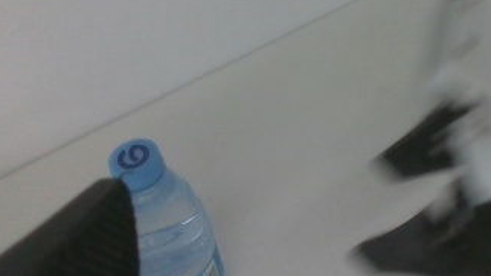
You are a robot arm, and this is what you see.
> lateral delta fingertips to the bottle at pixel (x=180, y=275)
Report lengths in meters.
0.102 meters to the left
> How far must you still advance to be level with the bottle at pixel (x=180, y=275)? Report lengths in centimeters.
Approx. 27.9 centimeters
